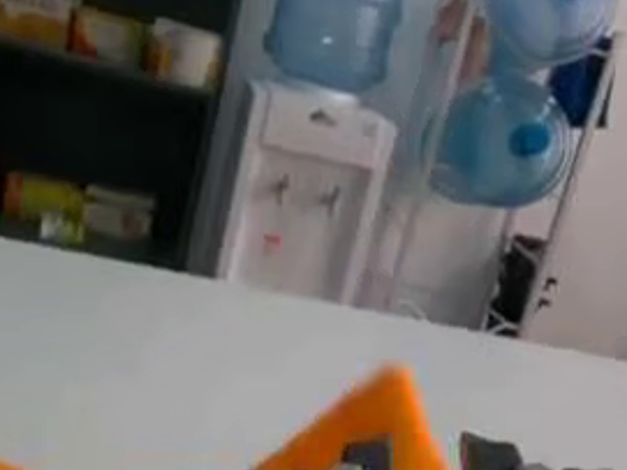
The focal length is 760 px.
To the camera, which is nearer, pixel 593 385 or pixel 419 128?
pixel 593 385

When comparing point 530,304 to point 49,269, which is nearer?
point 49,269

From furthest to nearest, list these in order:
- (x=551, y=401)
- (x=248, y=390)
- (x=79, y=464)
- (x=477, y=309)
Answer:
1. (x=477, y=309)
2. (x=551, y=401)
3. (x=248, y=390)
4. (x=79, y=464)

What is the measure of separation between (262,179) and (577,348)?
1.179 metres

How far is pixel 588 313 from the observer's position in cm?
215.9

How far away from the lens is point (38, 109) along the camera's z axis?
70.41 inches

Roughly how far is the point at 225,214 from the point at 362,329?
1.007 m

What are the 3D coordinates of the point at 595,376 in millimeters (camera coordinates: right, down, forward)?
(241, 120, 621)

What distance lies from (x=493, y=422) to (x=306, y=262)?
1.149 metres

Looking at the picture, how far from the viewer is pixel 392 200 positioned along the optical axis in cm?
188.9

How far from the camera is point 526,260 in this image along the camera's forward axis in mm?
1879

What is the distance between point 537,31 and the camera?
1.507 metres

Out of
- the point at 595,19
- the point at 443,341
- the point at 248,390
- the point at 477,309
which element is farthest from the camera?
the point at 477,309

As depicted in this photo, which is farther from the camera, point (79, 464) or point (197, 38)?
point (197, 38)

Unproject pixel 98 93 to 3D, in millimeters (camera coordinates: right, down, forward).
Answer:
(-476, -314, 1789)

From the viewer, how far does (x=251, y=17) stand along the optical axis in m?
1.769

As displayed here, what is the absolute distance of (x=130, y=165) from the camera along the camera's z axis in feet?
6.030

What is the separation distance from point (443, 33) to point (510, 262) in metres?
0.648

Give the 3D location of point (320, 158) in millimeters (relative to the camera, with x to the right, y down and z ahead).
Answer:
(19, -151, 1544)

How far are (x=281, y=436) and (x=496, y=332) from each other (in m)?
1.426

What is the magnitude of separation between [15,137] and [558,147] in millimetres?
1200

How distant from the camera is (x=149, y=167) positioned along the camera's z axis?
184.1cm

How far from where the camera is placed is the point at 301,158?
1.540 meters
